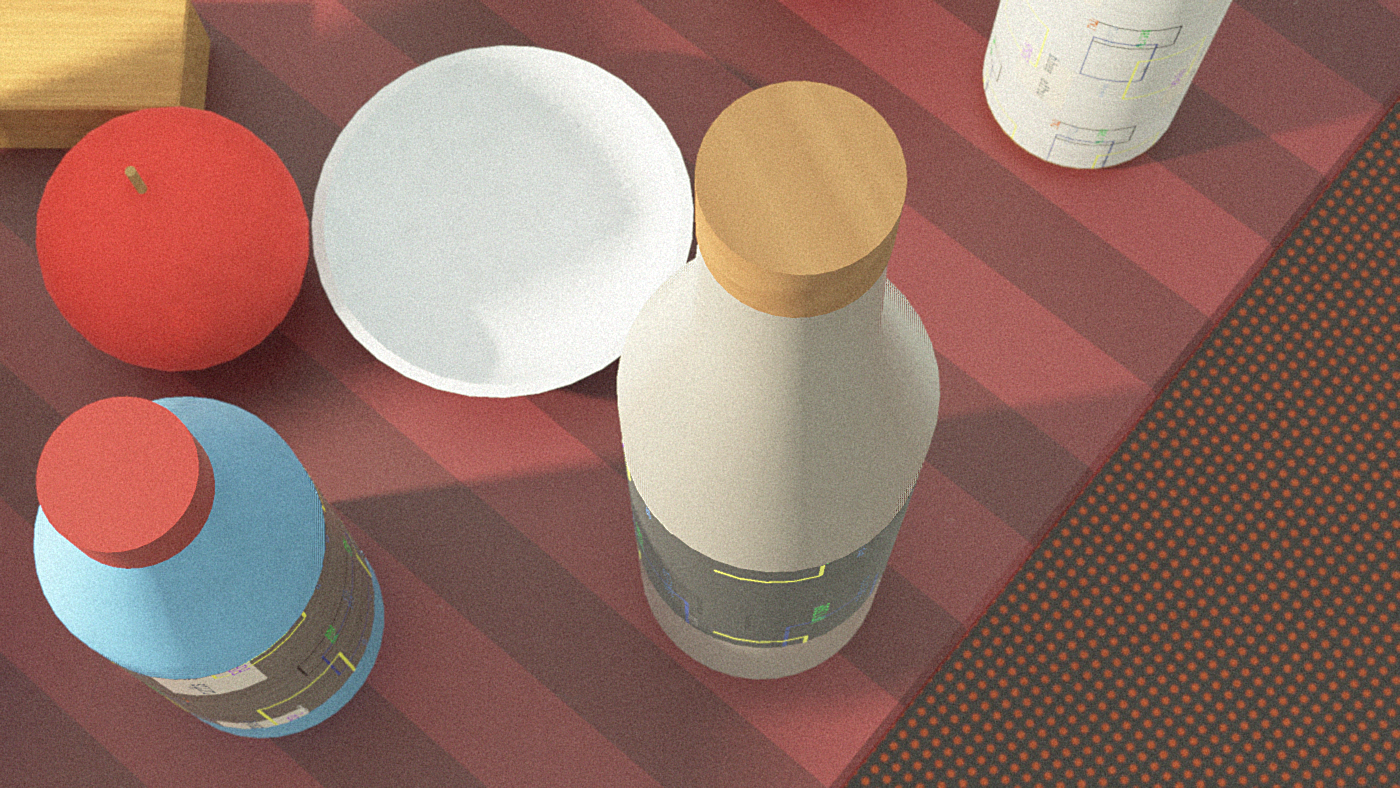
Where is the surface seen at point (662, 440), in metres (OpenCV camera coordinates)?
(-0.007, 0.008, 0.353)

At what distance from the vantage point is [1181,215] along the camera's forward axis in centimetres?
52.9

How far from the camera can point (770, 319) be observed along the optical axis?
296 millimetres

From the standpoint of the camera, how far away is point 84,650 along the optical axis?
49.3 centimetres

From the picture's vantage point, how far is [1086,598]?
3.766 feet

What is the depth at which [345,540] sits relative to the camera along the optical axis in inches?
17.66

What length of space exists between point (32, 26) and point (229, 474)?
19.2 centimetres

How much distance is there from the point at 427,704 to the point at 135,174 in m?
0.145

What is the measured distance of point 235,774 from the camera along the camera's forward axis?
48.4cm

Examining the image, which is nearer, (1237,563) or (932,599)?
(932,599)

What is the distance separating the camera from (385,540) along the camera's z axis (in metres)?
0.502

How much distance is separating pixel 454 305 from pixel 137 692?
125 mm

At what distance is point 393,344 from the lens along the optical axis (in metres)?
0.497

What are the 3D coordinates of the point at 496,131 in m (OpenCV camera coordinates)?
(-0.054, -0.070, 0.528)

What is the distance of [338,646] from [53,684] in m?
0.087

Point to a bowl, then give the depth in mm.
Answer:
[500,220], 525 mm
